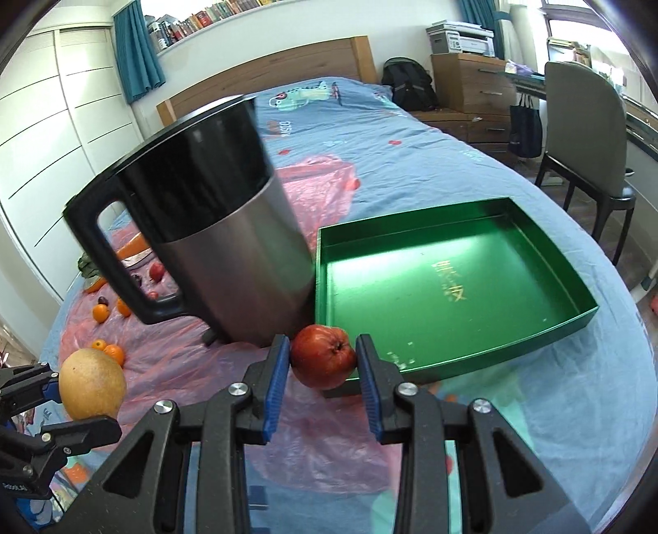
Input: Guess how far pixel (177, 460) is from the lens.
Output: 4.9 cm
Input: Guess how far pixel (436, 103) is from the lens.
Output: 126.5 cm
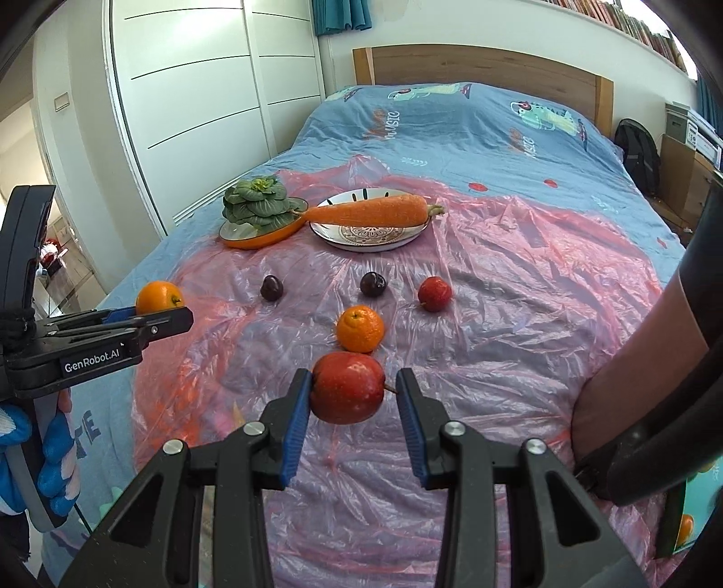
Input: Guess how far pixel (538, 260) is from the lens.
Output: 30.3 cm
Input: Guess how far pixel (335, 303) is from the lens.
Output: 30.5 cm
